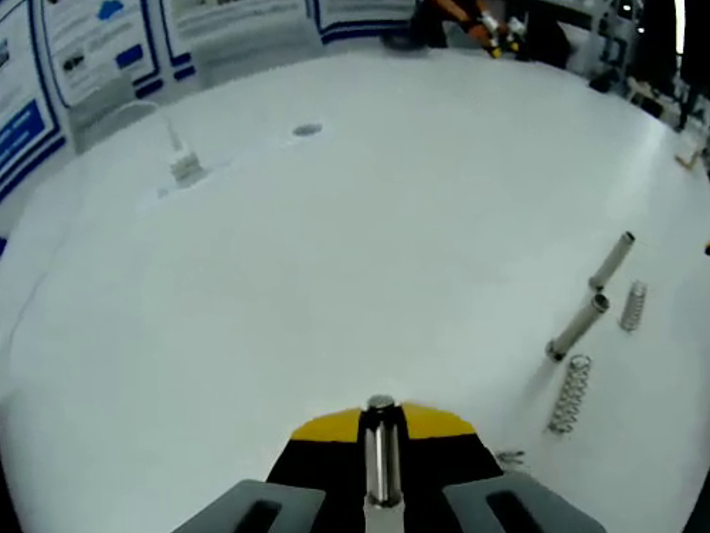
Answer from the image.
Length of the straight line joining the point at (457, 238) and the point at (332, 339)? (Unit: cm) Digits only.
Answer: 12.9
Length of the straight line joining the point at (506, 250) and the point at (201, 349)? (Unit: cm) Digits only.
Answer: 24.2
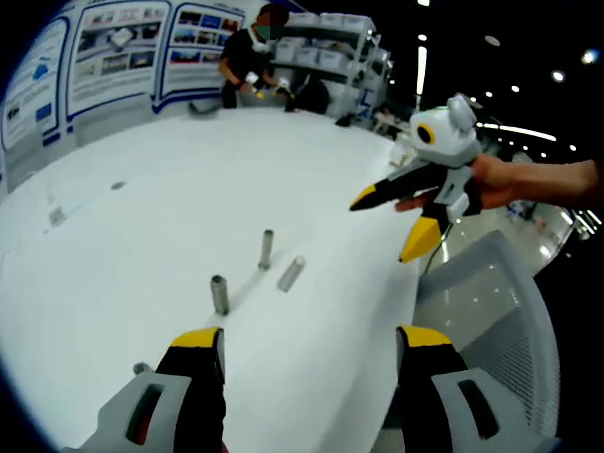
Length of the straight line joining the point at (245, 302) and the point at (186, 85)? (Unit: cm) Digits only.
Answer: 246.3
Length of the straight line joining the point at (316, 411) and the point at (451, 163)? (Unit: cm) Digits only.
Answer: 29.2
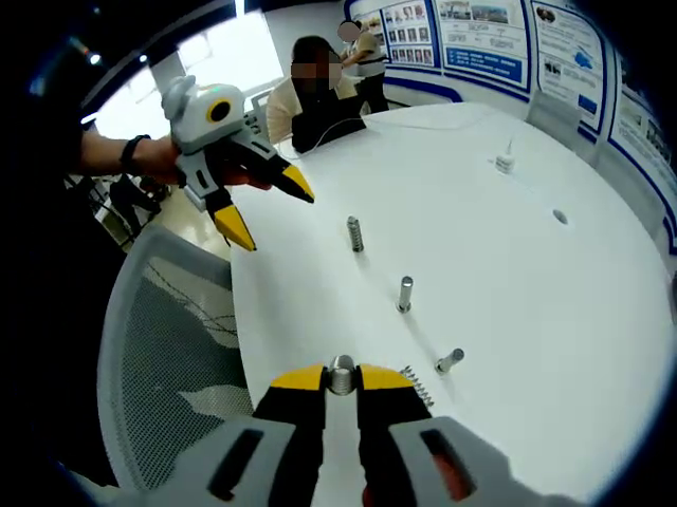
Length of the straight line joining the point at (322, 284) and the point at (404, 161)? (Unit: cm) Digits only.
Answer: 33.4
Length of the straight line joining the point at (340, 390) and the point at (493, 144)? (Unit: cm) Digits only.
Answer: 68.2
